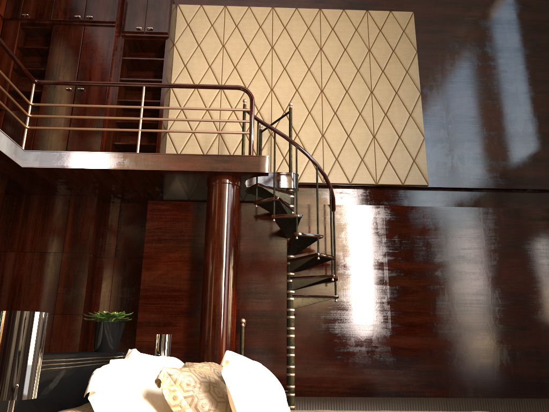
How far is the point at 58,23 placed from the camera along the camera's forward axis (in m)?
5.34

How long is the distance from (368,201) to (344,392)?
2.15 metres

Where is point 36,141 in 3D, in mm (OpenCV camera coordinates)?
(-2475, -672, 4949)

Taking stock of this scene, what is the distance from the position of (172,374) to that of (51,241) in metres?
3.95

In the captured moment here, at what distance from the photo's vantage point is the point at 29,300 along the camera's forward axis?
4672 millimetres

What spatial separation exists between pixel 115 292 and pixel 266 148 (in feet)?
7.48

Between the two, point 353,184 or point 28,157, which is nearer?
point 28,157

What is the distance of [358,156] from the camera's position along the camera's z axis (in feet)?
18.0

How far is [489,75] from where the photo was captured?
19.4ft

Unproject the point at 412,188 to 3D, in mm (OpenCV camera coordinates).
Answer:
(1589, -208, 5494)

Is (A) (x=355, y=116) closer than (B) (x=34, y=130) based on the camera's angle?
No

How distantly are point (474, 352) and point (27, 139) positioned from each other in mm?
4896

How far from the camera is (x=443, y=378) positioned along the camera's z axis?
430cm

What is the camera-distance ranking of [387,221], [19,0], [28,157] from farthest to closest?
[19,0], [387,221], [28,157]

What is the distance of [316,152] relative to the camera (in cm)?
549

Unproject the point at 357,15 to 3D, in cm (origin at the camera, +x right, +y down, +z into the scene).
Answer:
(105, -243, 605)

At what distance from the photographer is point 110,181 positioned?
4.55m

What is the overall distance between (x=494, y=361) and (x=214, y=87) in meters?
3.65

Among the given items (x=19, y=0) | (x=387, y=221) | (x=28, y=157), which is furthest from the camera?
(x=19, y=0)

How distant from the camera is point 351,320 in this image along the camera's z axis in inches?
174

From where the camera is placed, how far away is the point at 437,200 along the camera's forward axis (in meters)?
5.48

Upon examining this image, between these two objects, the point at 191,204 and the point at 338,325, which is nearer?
the point at 338,325

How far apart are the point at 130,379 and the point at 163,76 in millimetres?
4552
